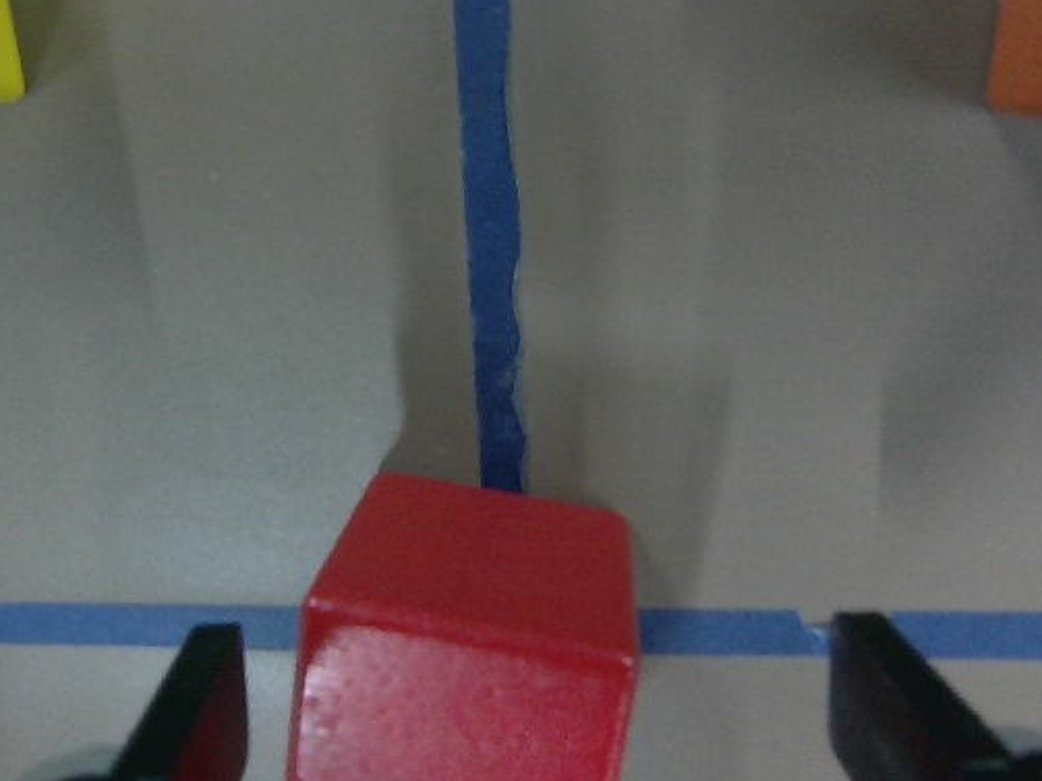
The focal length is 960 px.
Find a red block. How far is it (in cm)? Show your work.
Location: (471, 645)
Endpoints: (302, 628), (637, 654)
Size in the image = √((637 − 302)² + (654 − 628)²) = 336 px
Real size ≈ 4.9 cm
Depth = focal length × real size ÷ size in the image = 960 × 4.9 ÷ 336 = 14.0 cm
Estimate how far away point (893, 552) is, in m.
0.177
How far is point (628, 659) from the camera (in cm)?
14.0
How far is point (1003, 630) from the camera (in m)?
0.177
